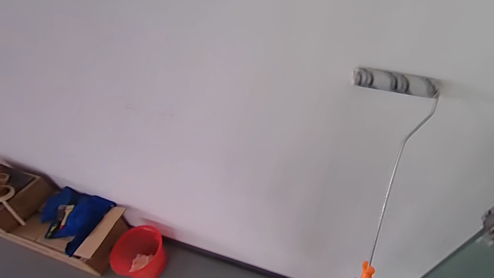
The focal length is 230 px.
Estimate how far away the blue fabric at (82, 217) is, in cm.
139.5
